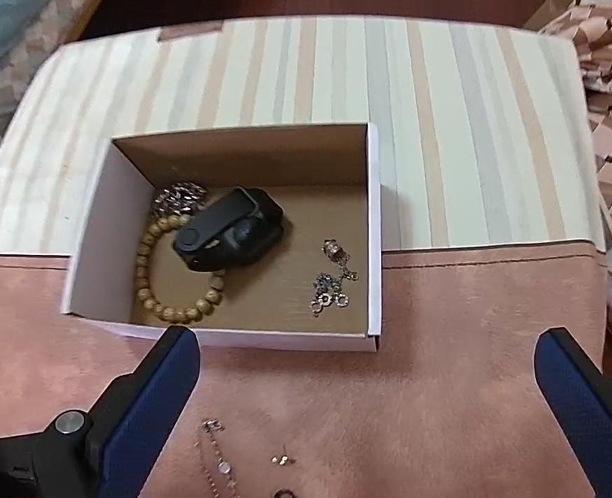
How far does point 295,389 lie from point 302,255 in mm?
88

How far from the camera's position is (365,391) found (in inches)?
9.99

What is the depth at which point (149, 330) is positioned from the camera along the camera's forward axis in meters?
0.22

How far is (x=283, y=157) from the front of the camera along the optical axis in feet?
0.89

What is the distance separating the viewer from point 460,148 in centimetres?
29.9

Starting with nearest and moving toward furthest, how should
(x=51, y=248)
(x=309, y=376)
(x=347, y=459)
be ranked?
1. (x=347, y=459)
2. (x=309, y=376)
3. (x=51, y=248)

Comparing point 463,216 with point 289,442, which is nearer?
point 289,442

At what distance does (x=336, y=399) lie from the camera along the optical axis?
0.836ft

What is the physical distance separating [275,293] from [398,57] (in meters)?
0.22

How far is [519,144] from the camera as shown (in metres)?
0.29

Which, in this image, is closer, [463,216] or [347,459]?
[347,459]

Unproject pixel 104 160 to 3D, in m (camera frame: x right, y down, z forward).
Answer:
(-0.134, -0.054, 0.257)

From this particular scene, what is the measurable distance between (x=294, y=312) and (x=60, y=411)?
0.20m

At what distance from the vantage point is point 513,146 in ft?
0.96

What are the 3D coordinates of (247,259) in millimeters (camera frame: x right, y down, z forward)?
(-38, 7, 279)

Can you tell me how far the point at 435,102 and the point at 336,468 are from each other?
0.28 meters

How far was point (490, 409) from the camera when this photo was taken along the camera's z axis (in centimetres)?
23.5

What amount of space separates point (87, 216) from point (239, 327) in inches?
4.74

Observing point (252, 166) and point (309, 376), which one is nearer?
point (309, 376)

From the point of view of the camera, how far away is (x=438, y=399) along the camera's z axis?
0.24m

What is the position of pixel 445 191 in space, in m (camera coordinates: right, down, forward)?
(0.098, -0.040, 0.289)

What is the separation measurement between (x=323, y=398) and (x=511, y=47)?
0.33 metres

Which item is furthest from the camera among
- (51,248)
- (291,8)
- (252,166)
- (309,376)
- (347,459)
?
(291,8)
